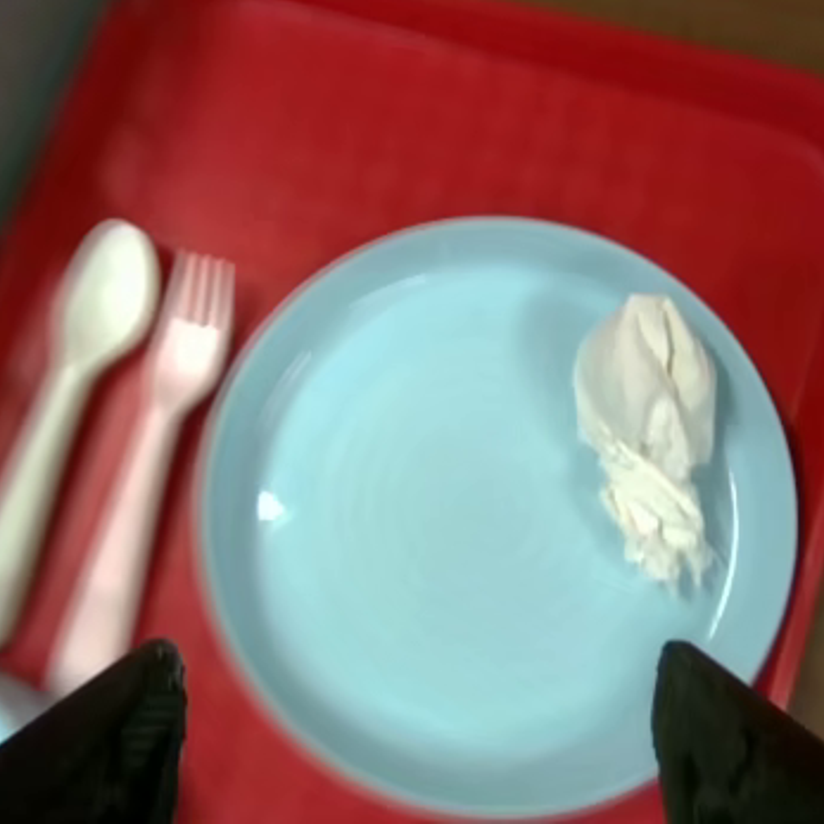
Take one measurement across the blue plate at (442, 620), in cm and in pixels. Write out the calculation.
True size ≈ 18.9 cm
Opposite edges: (282, 726), (704, 305)
Size in the image = √((704 − 282)² + (726 − 305)²) = 596 px
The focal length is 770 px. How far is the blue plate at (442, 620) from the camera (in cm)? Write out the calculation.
Depth = focal length × true size ÷ size in the image = 770 × 18.9 ÷ 596 = 24.4 cm
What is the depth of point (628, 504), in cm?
25.3
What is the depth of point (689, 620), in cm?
24.2
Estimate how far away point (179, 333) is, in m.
0.280
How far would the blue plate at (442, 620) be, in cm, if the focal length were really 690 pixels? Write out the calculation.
Depth = focal length × true size ÷ size in the image = 690 × 18.9 ÷ 596 = 21.9 cm
